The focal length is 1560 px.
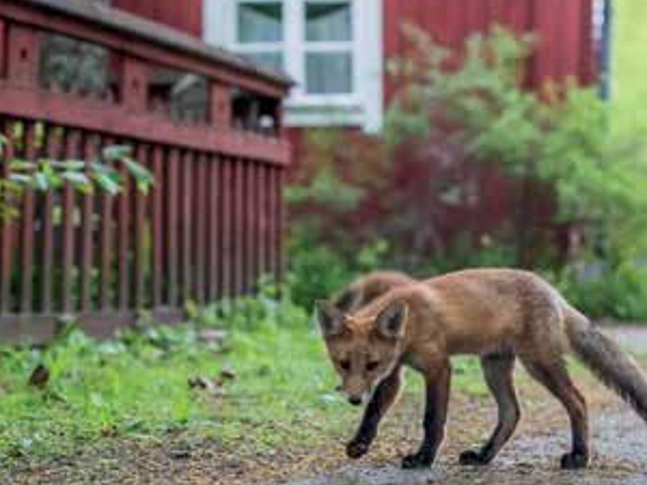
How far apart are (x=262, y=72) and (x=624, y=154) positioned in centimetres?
541

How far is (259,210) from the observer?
11.0 m

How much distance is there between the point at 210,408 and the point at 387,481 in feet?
5.92

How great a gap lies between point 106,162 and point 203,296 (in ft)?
5.40

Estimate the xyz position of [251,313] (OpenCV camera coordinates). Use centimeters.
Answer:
(-49, 48, 1055)

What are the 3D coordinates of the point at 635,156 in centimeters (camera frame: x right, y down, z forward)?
(302, -84, 1516)

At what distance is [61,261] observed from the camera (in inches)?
332

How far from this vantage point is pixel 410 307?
16.8ft

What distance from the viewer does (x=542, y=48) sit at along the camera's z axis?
15915 millimetres

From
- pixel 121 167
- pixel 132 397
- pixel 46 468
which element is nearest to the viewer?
pixel 46 468

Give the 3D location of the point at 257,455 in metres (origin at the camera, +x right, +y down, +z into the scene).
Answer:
(-0.22, 0.71, 5.20)

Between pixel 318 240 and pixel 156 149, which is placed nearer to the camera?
pixel 156 149

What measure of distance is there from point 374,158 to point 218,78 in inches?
208

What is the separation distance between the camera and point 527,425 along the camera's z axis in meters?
6.39

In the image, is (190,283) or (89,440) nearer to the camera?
(89,440)

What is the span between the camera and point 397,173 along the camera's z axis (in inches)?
616

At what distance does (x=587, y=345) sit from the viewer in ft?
17.8

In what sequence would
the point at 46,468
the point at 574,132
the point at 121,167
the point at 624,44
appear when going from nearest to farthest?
the point at 46,468 < the point at 121,167 < the point at 574,132 < the point at 624,44

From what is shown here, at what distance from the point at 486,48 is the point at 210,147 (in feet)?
20.2

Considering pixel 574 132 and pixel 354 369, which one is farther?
pixel 574 132

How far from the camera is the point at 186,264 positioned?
9.76 m

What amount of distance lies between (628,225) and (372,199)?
2.55m

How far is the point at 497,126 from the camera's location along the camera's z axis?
1467cm
